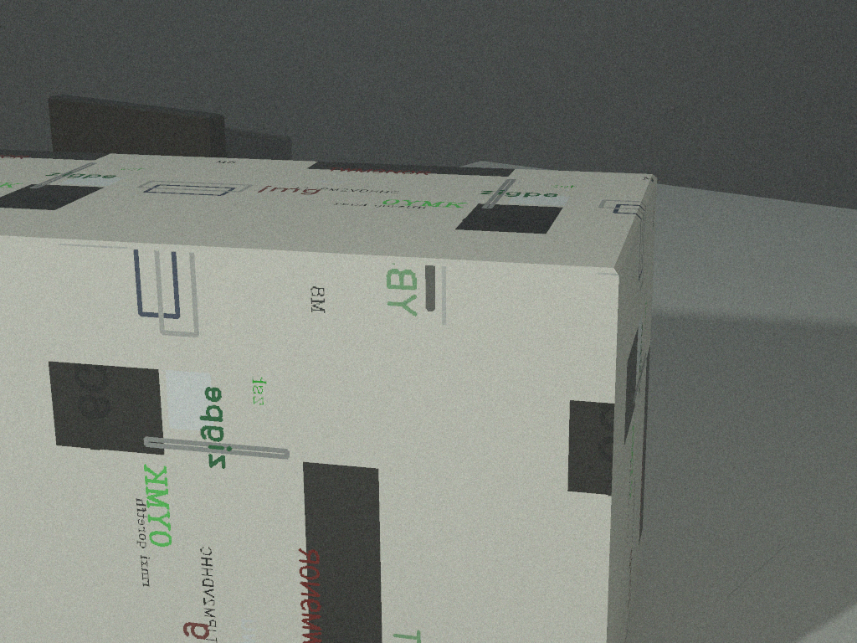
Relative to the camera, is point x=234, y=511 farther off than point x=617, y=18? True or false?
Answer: False.
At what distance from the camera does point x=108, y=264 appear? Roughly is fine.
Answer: Approximately 20 cm.
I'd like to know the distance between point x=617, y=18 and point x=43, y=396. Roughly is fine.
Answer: Looks like 274 cm.
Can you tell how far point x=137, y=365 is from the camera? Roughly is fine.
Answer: The depth is 21 cm.
